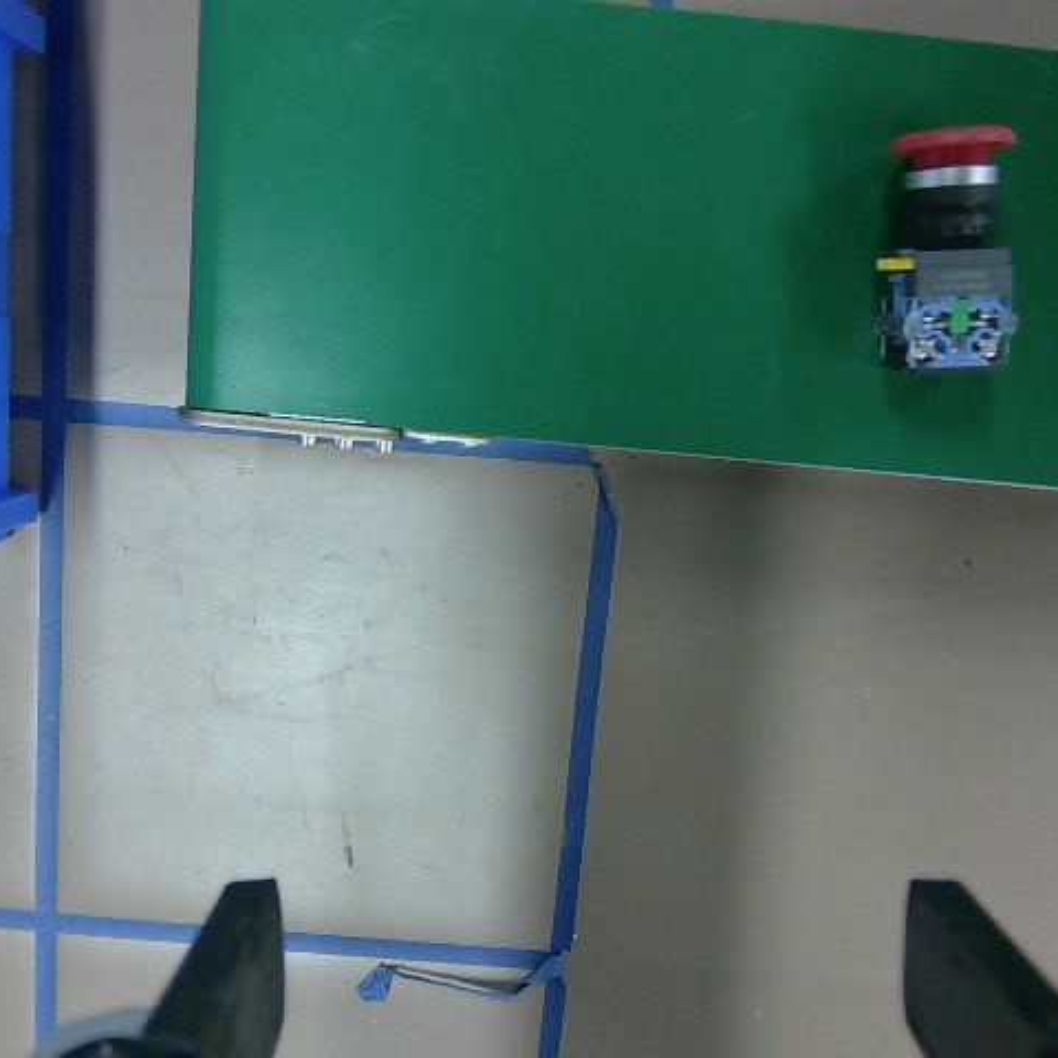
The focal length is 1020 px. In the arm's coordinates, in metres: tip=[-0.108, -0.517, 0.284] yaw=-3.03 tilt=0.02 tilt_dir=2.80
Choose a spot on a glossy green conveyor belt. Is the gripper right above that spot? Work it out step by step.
Glossy green conveyor belt: at (554, 221)
Spot straight below the gripper: (545, 582)
Offset right in the image ≈ 0.003 m
Offset up in the image ≈ 0.143 m
Image right, in the arm's axes = (cos(yaw), sin(yaw)) = (cos(-3.03), sin(-3.03)) = (-0.994, -0.111)
Image up, in the arm's axes = (-sin(yaw), cos(yaw)) = (0.111, -0.994)
Move = offset right * image right + offset up * image up = 0.003 * (-0.994, -0.111) + 0.143 * (0.111, -0.994) = (0.013, -0.142) m
Goal = tip + move = (-0.108, -0.517) + (0.013, -0.142) = (-0.095, -0.659) m
Length of the move = sqrt(0.013^2 + (-0.142)^2) = 0.143 m
Lined up (within 0.02 m)? 0.143 >= 0.02, so no
